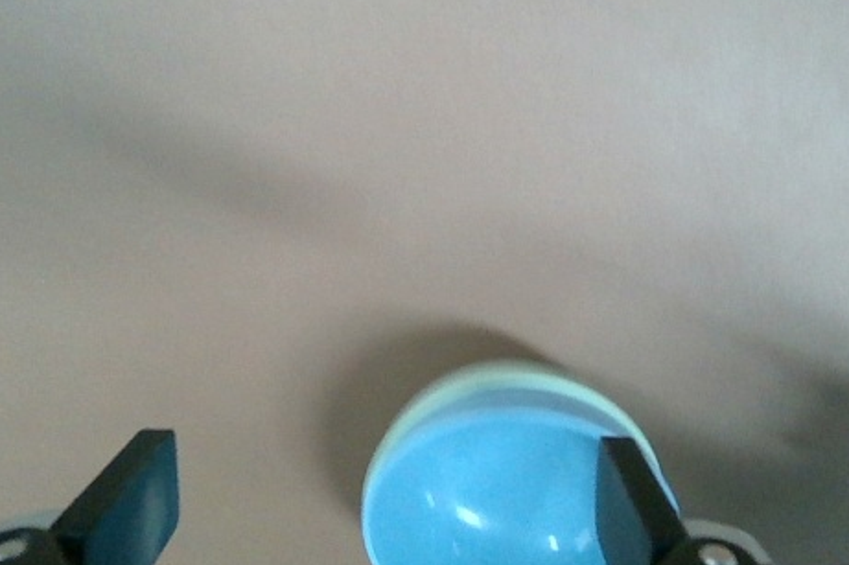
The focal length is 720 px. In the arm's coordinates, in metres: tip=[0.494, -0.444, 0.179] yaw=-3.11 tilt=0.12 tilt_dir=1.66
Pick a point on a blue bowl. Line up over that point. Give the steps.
Blue bowl: at (477, 495)
Going straight down, the gripper lands at: (408, 259)
Gap right in the image: about 0.030 m
Gap up in the image: about -0.116 m
Image right, in the arm's axes = (cos(yaw), sin(yaw)) = (cos(-3.11), sin(-3.11)) = (-1.000, -0.032)
Image up, in the arm's axes = (-sin(yaw), cos(yaw)) = (0.032, -1.000)
Move = gap right * image right + gap up * image up = 0.030 * (-1.000, -0.032) + (-0.116) * (0.032, -1.000) = (-0.034, 0.115) m
New position = tip + move = (0.494, -0.444) + (-0.034, 0.115) = (0.460, -0.329) m
Distance to move = sqrt((-0.034)^2 + 0.115^2) = 0.120 m
Lined up to begin with (within 0.02 m)? 0.120 >= 0.02, so no
